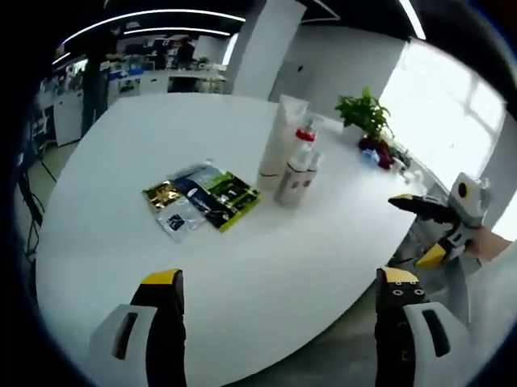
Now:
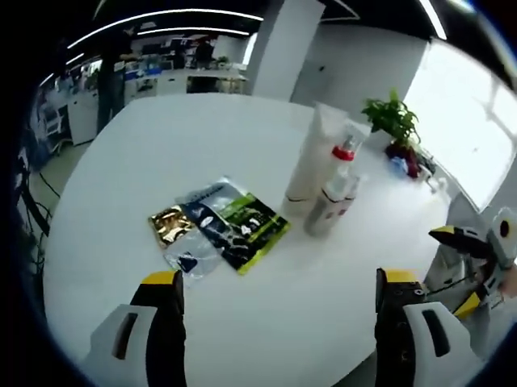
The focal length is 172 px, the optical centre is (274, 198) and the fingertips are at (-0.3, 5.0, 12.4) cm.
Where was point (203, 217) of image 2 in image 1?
[189, 189]
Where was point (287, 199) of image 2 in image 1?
[261, 175]
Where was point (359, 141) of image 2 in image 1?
[319, 126]
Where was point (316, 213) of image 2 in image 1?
[283, 183]
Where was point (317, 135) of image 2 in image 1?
[281, 121]
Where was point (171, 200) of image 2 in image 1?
[163, 177]
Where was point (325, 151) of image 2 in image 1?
[289, 134]
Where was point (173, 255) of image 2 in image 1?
[164, 217]
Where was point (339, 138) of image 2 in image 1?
[301, 123]
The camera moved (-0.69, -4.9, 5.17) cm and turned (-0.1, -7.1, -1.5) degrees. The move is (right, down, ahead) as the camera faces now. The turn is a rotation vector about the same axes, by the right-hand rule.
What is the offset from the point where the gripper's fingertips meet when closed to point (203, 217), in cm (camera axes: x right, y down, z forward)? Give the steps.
Same point in image 1: (189, 189)
Lens distortion: too large to triangulate
Estimated depth ~ 24.0 cm
Right of the camera ~ -10.7 cm
Down from the camera ~ 2.9 cm
From the fingertips = (right, down, depth) - fingertips = (-10.7, 2.9, 24.0) - (-0.3, 5.0, 12.4) = (-10.4, -2.1, 11.6) cm
Is that point where the fingertips would close? no
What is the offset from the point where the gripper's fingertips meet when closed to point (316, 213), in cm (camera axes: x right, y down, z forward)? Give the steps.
Same point in image 1: (283, 183)
Lens distortion: small
Corrected for the turn = (283, 183) rotated by (0.1, 7.1, 1.5) degrees = (305, 183)
Shift in y = 183 - 213 = -30 px
Pixels from centre = 183 - 198 = -15 px
Depth = (focal length * move down - pixels from centre * move ahead) / shift = (172 * (-4.9) - (-15) * 5.17) / (-30) = (-842.8 - (-77.55)) / (-30) = -765.25 / (-30) = 25.5 cm
Right of the camera = (x - centre x) * depth / focal length = (316 - 274) * 25.5 / 172 = 6.2 cm
Down from the camera = (y - centre y) * depth / focal length = (213 - 198) * 25.5 / 172 = 2.2 cm
From the fingertips = (right, down, depth) - fingertips = (6.2, 2.2, 25.5) - (-0.3, 5.0, 12.4) = (6.5, -2.8, 13.1) cm
Is that point where the fingertips would close? no
